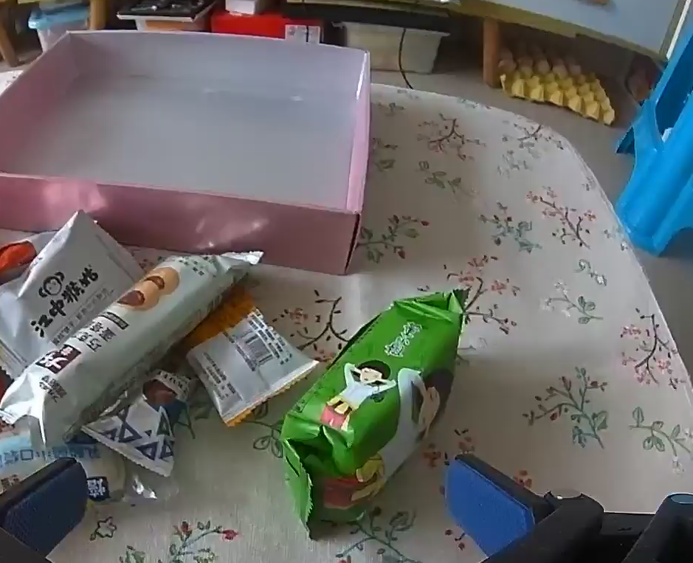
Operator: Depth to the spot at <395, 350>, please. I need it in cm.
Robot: About 21.8 centimeters from the camera.
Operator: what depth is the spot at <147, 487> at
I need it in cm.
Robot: Maybe 20.5 centimeters.
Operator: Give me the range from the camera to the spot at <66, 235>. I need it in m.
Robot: Around 0.238 meters.
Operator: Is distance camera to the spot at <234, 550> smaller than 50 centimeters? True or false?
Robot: true
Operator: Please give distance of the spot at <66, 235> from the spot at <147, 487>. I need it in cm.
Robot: About 12.5 centimeters apart.
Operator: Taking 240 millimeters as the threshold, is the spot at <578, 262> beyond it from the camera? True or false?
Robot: true
